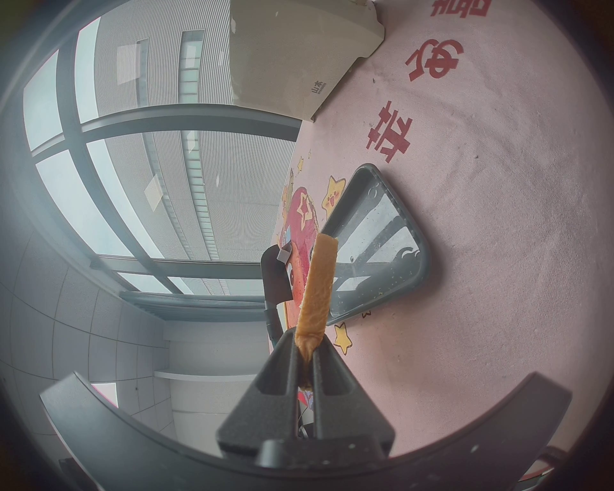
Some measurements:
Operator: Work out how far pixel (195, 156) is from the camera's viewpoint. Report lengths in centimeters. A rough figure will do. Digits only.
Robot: 70
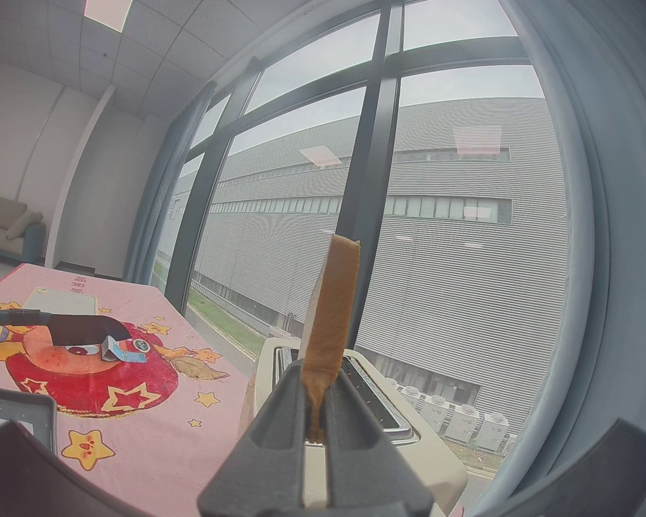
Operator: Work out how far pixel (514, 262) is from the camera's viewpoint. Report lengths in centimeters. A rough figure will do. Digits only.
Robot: 47
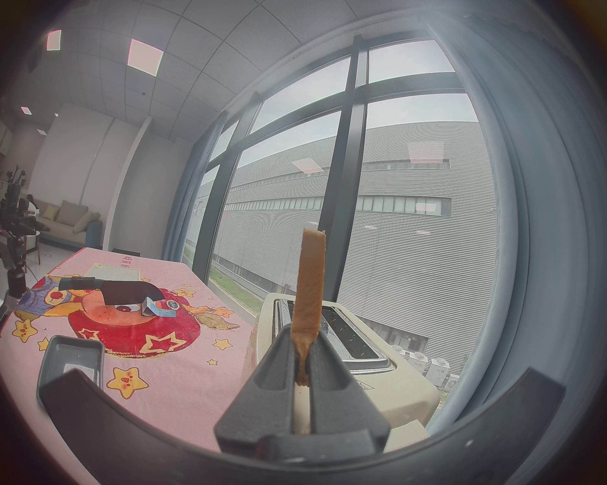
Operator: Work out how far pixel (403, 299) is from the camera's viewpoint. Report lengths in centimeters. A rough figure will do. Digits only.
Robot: 52
